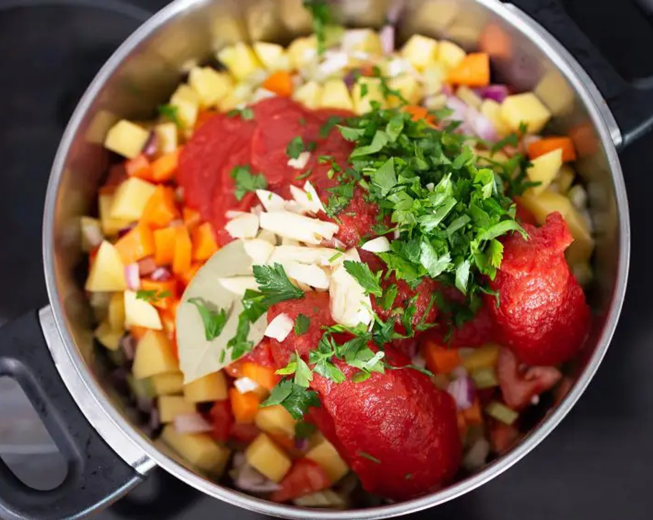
Question: How far away from the viewer does the diced potato at pixel <198, 450> sit, in mm?
Answer: 438 millimeters

Question: How far is the diced carrot at pixel <552, 146> from me, looking through this camera, in mm?
Answer: 466 millimeters

Question: If I'm looking through this camera, how far away is the fresh parsley leaf at pixel <275, 284>, in mm?
Answer: 408 millimeters

Question: The chopped red onion at pixel <191, 424> — depth, in mm?
Answer: 446 millimeters

Question: does pixel <473, 341> exceed 320 millimeters in distance from the camera
(yes/no)
Answer: Yes

Question: How far is pixel <290, 242> from where the picture was taken, in mm?
Answer: 426 millimeters

Question: I'm wondering how far the fresh parsley leaf at pixel <275, 284> is from pixel <365, 161>. Use mm.
Answer: 62 millimeters

Question: Estimate depth: pixel <365, 161>. Use mm.
Answer: 427 millimeters

